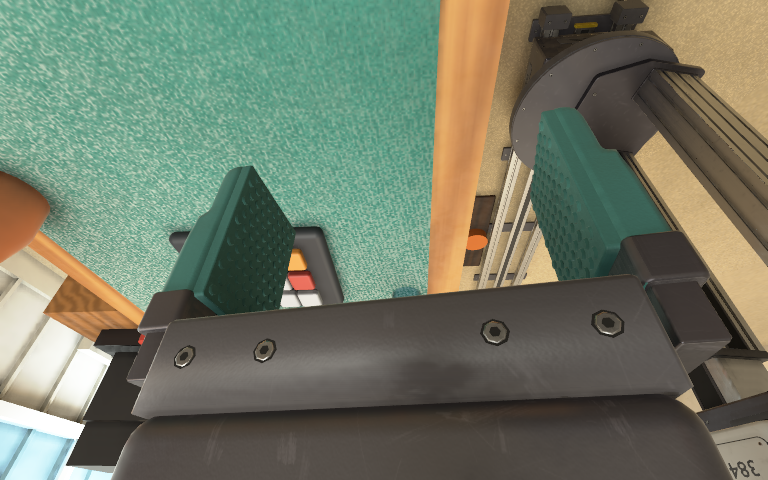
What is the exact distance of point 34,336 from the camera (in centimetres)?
200.7

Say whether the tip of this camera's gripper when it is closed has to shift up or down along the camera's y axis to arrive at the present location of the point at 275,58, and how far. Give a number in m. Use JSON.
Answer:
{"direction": "up", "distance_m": 0.153}

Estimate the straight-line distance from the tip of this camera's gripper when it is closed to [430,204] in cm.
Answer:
37.1

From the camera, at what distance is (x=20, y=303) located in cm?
194.9

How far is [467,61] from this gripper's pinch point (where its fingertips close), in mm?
275

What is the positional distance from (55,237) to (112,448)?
882 millimetres

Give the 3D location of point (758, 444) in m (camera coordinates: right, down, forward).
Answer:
(0.440, 0.241, 0.418)

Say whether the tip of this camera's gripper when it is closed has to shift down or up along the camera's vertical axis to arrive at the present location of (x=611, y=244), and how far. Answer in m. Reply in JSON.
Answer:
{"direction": "down", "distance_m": 0.022}

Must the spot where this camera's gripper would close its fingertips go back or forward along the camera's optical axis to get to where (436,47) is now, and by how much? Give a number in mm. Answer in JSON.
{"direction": "forward", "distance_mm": 203}

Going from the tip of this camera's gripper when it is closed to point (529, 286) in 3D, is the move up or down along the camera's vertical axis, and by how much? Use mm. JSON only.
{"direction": "down", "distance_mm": 30}

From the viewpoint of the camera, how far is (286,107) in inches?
15.03

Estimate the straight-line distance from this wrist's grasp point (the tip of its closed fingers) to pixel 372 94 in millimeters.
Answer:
273

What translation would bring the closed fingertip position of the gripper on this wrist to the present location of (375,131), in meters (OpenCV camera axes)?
(-0.014, -0.102, 0.274)

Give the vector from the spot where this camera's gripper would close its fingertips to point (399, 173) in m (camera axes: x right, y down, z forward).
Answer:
(0.015, -0.063, 0.322)

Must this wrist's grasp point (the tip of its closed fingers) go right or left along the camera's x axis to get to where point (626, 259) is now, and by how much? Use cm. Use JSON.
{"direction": "right", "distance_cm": 4.4}

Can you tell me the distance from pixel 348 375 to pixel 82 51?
17.46 inches

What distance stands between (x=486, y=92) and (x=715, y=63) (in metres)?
1.268

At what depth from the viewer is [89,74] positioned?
356mm

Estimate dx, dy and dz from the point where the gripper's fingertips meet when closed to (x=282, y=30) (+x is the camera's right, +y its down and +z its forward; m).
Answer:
(-0.097, -0.169, 0.193)

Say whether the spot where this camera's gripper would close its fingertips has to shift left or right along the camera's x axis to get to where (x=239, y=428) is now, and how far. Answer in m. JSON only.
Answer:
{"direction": "left", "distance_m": 0.029}
